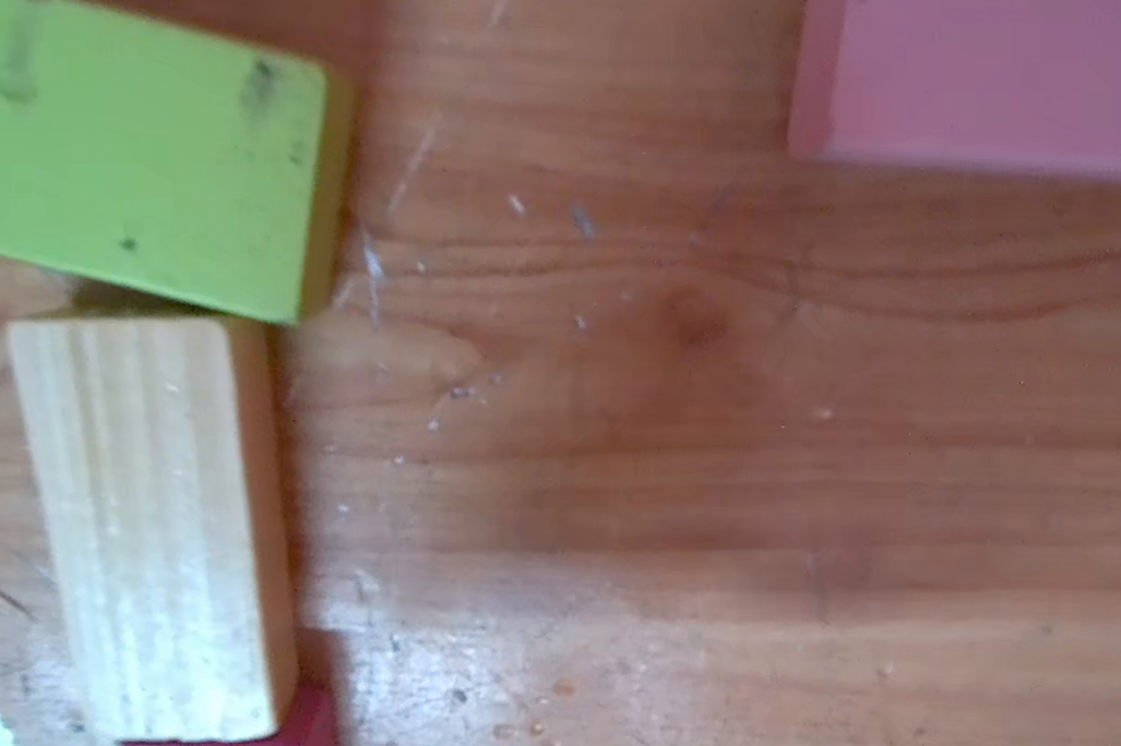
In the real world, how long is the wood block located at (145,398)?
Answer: 6.0cm
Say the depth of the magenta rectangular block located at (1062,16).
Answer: 8.4cm
